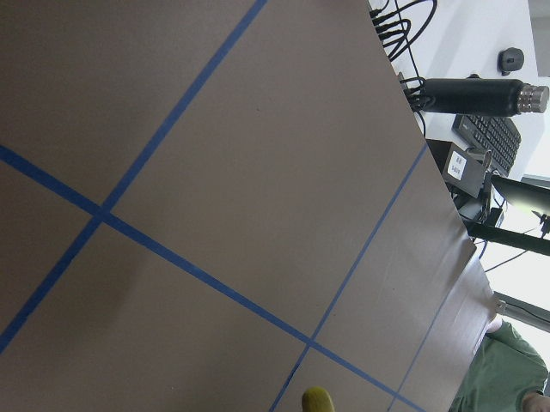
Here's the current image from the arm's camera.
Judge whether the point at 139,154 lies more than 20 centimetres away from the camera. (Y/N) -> Y
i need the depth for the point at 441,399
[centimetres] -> About 108.5 centimetres
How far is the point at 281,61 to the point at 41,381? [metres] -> About 0.399 metres
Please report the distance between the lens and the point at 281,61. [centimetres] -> About 45.0 centimetres
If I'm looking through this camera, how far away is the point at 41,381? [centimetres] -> About 35.7 centimetres
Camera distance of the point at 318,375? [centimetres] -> About 65.4 centimetres
